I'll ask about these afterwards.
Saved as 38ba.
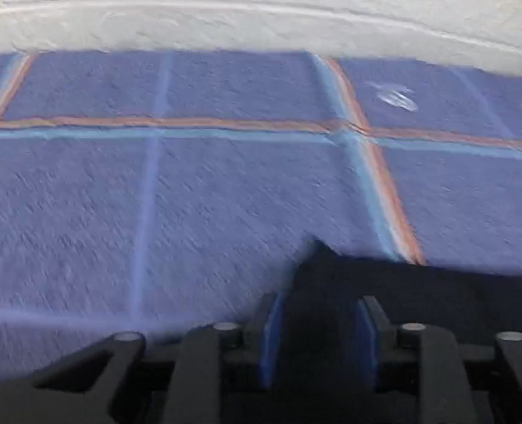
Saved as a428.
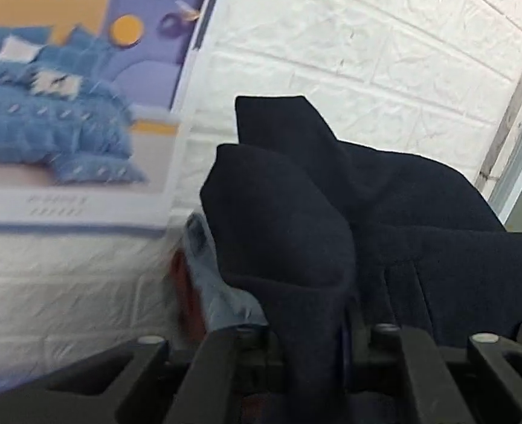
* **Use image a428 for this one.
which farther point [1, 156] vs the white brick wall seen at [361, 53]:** white brick wall seen at [361, 53]
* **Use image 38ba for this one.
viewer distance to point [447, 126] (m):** 0.364
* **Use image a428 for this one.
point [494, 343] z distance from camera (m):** 0.086
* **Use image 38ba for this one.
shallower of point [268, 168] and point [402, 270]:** point [402, 270]
